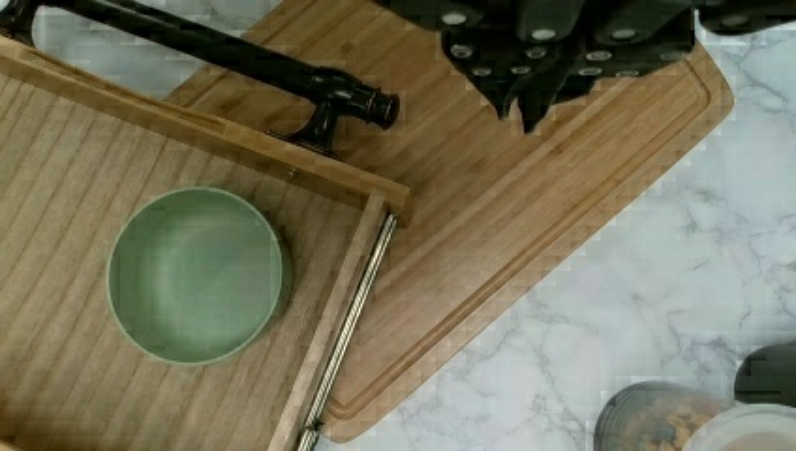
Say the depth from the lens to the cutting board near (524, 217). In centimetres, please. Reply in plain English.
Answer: The distance between the lens and the cutting board near (524, 217) is 43.6 cm.
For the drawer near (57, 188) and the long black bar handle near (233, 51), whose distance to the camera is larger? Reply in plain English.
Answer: Comparing the long black bar handle near (233, 51) and the drawer near (57, 188), the more distant object is the drawer.
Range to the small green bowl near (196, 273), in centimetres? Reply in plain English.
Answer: The range from the camera to the small green bowl near (196, 273) is 42.8 cm.
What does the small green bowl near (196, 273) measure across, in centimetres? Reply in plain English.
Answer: Measured across, the small green bowl near (196, 273) comes to 12.1 cm.
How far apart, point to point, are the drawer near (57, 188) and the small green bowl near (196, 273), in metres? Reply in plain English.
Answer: Measured point to point, the drawer near (57, 188) and the small green bowl near (196, 273) are 0.128 m apart.
